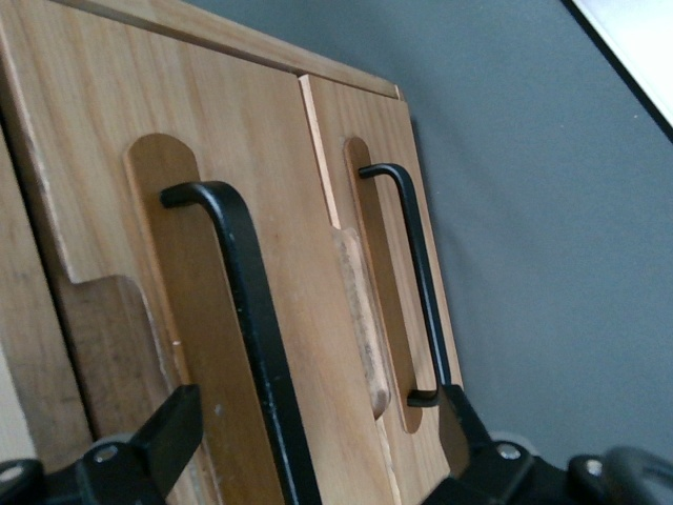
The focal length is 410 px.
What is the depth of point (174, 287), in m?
0.14
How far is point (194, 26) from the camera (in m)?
0.18
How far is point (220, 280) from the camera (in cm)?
15.8
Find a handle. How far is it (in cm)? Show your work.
Position in the image: (221, 200)
Edge pixels: (194, 182), (313, 466)
Apparent size = sqrt((313 - 194)^2 + (466 - 182)^2) = 308 px
True size: about 11.1 cm
Depth = focal length * true size / apparent size = 410 * 11.1 / 308 = 14.8 cm
